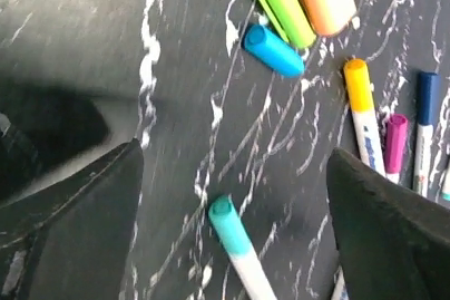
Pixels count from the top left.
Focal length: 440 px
What's the horizontal offset of the teal pen cap at x=224, y=218 from the tool tip in this view, in centimeters?
left: 0.4 cm
What distance separates the teal pen cap at x=224, y=218 from the camera, in centimeters?
19.5 cm
